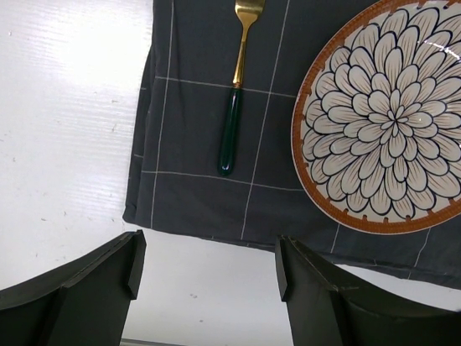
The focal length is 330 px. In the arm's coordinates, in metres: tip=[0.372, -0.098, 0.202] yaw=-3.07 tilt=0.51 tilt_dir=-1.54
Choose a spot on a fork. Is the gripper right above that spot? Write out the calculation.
Fork: pixel (229, 126)
Going straight down, the gripper lands at: (212, 152)
Gap right in the image ≈ 0.016 m
Gap up in the image ≈ 0.026 m
Image right, in the arm's axes = (cos(yaw), sin(yaw)) = (cos(-3.07), sin(-3.07)) = (-0.997, -0.072)
Image up, in the arm's axes = (-sin(yaw), cos(yaw)) = (0.072, -0.997)
Move = gap right × image right + gap up × image up = 0.016 × (-0.997, -0.072) + 0.026 × (0.072, -0.997) = (-0.014, -0.027) m
Goal = tip + move = (0.372, -0.098) + (-0.014, -0.027) = (0.358, -0.125) m
Distance to move = √((-0.014)² + (-0.027)²) = 0.030 m
Lined up (within 0.02 m)? 0.030 ≥ 0.02, so no
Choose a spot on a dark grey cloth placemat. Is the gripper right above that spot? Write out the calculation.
Dark grey cloth placemat: pixel (196, 193)
Going straight down, the gripper lands at: (212, 152)
Gap right in the image ≈ -0.016 m
Gap up in the image ≈ -0.042 m
Image right, in the arm's axes = (cos(yaw), sin(yaw)) = (cos(-3.07), sin(-3.07)) = (-0.997, -0.072)
Image up, in the arm's axes = (-sin(yaw), cos(yaw)) = (0.072, -0.997)
Move = gap right × image right + gap up × image up = -0.016 × (-0.997, -0.072) + (-0.042) × (0.072, -0.997) = (0.013, 0.043) m
Goal = tip + move = (0.372, -0.098) + (0.013, 0.043) = (0.385, -0.055) m
Distance to move = √(0.013² + 0.043²) = 0.045 m
Lined up (within 0.02 m)? 0.045 ≥ 0.02, so no
